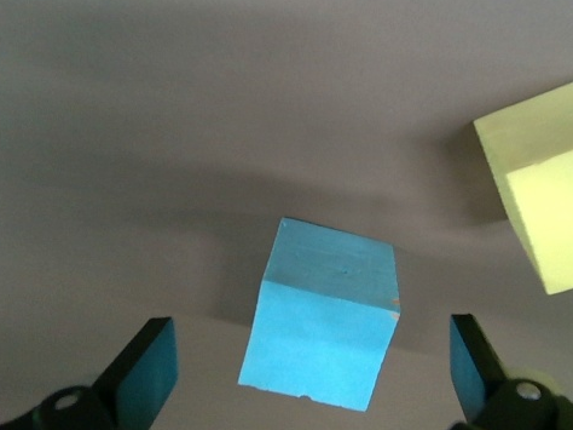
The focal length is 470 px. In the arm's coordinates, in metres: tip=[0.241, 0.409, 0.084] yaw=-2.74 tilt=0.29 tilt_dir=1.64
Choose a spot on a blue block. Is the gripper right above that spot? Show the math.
Blue block: pixel (326, 309)
Where the gripper would land: (338, 199)
Offset right in the picture ≈ 0.000 m
Offset up in the picture ≈ -0.018 m
Picture right, in the arm's axes = (cos(yaw), sin(yaw)) = (cos(-2.74), sin(-2.74)) = (-0.920, -0.391)
Picture up, in the arm's axes = (-sin(yaw), cos(yaw)) = (0.391, -0.920)
Move = offset right · picture right + offset up · picture up = 0.000 · (-0.920, -0.391) + (-0.018) · (0.391, -0.920) = (-0.007, 0.017) m
Goal = tip + move = (0.241, 0.409) + (-0.007, 0.017) = (0.234, 0.426) m
Length of the move = √((-0.007)² + 0.017²) = 0.018 m
Lined up (within 0.02 m)? 0.018 < 0.02, so yes
